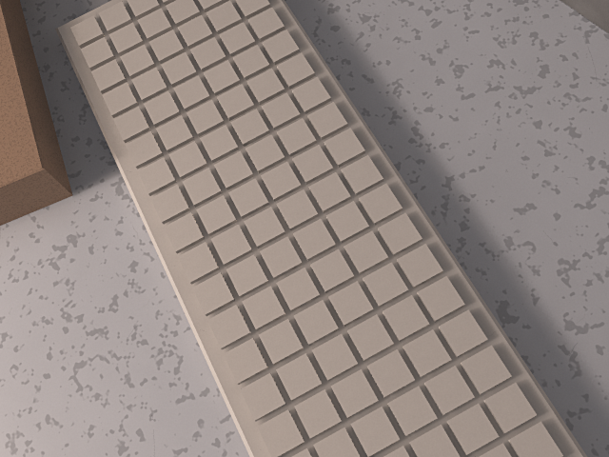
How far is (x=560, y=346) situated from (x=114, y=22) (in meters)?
0.309

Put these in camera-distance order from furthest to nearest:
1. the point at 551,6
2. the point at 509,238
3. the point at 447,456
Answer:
the point at 551,6 → the point at 509,238 → the point at 447,456

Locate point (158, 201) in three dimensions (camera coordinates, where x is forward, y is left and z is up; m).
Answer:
(0.365, 0.077, 0.014)

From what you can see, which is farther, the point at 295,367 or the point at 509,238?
the point at 509,238

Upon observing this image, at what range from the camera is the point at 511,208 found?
353 mm

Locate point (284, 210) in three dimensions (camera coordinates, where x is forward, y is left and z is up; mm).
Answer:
(352, 10, 9)

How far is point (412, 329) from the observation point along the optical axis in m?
0.320

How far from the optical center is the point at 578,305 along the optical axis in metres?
0.330

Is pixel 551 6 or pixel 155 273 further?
pixel 551 6

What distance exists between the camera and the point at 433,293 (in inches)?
12.79

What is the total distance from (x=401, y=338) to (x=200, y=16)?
0.735ft

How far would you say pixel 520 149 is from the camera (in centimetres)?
36.4

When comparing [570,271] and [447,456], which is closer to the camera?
[447,456]

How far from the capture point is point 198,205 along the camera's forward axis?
1.190 feet

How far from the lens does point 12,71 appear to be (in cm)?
38.9

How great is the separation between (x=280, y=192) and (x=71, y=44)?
6.69 inches

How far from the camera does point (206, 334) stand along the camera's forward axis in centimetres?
33.6

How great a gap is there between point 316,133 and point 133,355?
150 millimetres

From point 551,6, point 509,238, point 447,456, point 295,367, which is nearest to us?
point 447,456

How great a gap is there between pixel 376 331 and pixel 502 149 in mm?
123

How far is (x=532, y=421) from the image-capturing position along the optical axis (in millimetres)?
300

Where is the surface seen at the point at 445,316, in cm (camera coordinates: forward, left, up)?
(32.3, -6.6, -4.1)

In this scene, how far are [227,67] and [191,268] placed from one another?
121mm
